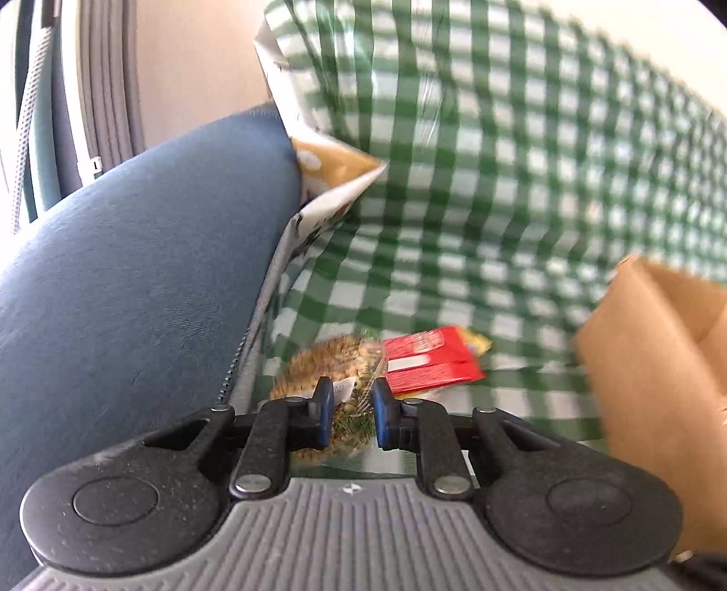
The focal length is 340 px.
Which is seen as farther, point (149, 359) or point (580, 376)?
point (580, 376)

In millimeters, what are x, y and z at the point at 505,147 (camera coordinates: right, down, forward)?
(208, -216, 398)

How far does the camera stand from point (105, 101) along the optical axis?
0.47m

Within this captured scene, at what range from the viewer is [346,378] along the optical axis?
138mm

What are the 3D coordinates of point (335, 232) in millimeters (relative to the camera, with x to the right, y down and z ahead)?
(-26, -100, 465)

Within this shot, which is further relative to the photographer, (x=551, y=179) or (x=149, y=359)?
(x=551, y=179)

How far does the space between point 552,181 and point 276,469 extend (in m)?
0.52

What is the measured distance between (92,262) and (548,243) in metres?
0.54

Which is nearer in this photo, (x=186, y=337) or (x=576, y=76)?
(x=186, y=337)

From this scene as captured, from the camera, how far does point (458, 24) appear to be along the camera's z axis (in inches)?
13.76

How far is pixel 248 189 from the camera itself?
274 millimetres

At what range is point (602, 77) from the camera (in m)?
0.34

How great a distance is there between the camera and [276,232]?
30.6 cm

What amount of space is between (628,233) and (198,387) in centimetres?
65.3

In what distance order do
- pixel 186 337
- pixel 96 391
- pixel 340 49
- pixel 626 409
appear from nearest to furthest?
pixel 96 391 < pixel 186 337 < pixel 626 409 < pixel 340 49

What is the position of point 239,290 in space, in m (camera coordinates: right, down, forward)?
(-0.085, -0.010, 0.241)

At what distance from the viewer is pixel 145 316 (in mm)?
145

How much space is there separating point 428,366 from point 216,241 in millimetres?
190

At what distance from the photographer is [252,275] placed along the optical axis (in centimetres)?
26.4

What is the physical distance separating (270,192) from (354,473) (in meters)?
0.26

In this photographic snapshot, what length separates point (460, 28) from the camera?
1.154 ft

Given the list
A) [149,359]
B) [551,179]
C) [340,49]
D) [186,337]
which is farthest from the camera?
[551,179]

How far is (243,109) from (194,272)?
0.62 m
